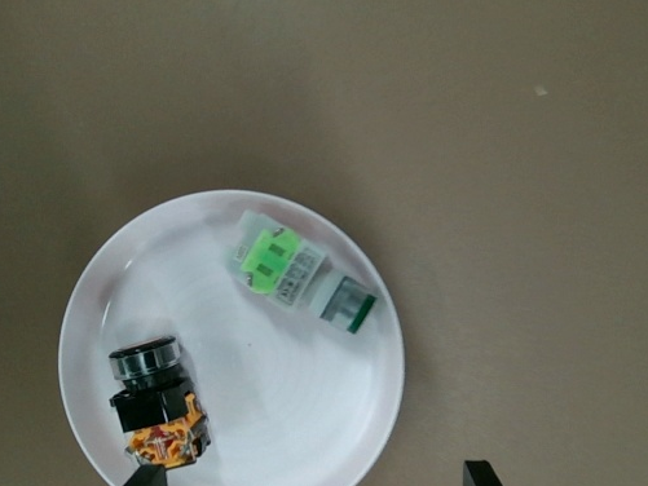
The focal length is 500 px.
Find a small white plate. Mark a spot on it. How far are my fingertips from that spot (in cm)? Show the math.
Where the fingertips would meet: pixel (315, 471), depth ≈ 16.4 cm
Small white plate: pixel (300, 396), depth ≈ 28.0 cm
Ahead = object depth - fingertip depth = 28.0 - 16.4 = 11.6 cm
Right of the fingertips ≈ -1.6 cm
Down from the fingertips ≈ 0.0 cm
Total distance = √(ahead² + right² + down²) = √(11.6² + (-1.6)² + 0.0²) = 11.7 cm
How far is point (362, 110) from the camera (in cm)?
27.8
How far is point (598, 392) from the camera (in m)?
0.280
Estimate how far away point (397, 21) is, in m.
0.277
